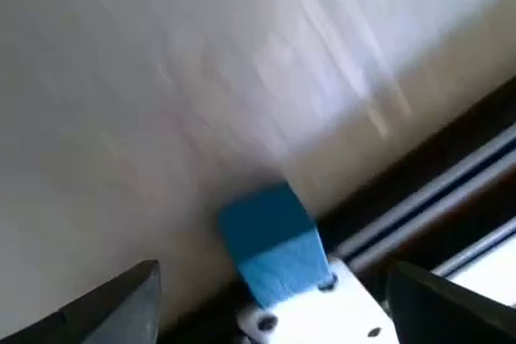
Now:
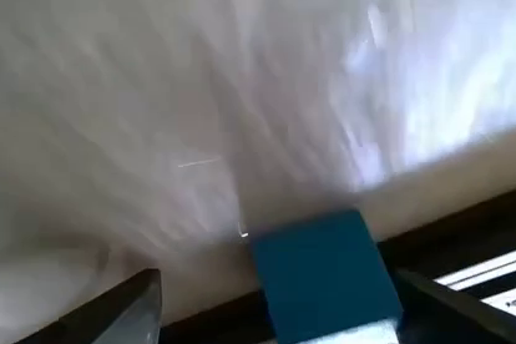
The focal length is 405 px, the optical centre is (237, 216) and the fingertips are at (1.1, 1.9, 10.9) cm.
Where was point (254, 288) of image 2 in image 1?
[231, 269]
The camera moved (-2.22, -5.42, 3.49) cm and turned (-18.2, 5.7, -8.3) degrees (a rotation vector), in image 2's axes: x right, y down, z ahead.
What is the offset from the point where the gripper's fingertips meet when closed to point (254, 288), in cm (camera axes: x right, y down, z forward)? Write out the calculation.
Match in image 1: (231, 269)
Lens distortion: small
With the camera's turn undone = (231, 269) rotated by (18.2, -5.7, 8.3) degrees = (192, 135)
Shift in y = 135 − 288 = -153 px
Pixels from centre = 135 − 216 = -81 px
Depth = (focal length × move down − pixels from centre × move ahead) / shift = (405 × (-5.42) − (-81) × 3.49) / (-153) = (-2195.1 − (-282.69)) / (-153) = -1912.41 / (-153) = 12.5 cm
Right of the camera = (x − centre x) × depth / focal length = (254 − 237) × 12.5 / 405 = 0.5 cm
Down from the camera = (y − centre y) × depth / focal length = (288 − 216) × 12.5 / 405 = 2.2 cm
Offset = (right, down, depth) − fingertips = (0.5, 2.2, 12.5) − (1.1, 1.9, 10.9) = (-0.6, 0.3, 1.6) cm
Between the fingers? maybe
